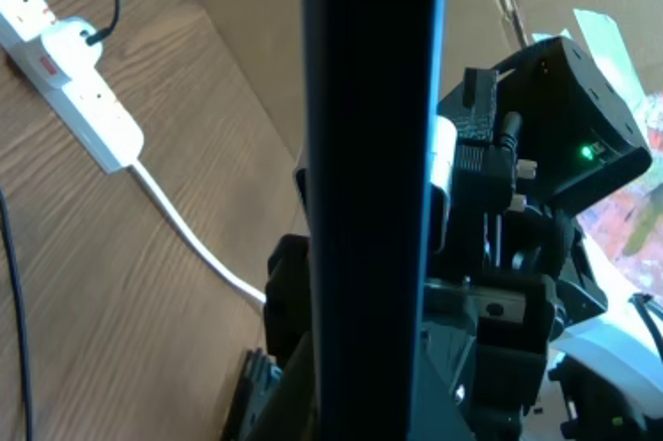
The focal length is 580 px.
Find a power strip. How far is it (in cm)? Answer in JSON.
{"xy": [41, 39], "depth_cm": 49.5}
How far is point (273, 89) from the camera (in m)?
0.959
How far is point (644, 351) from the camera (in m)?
0.370
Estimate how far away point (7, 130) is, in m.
0.491
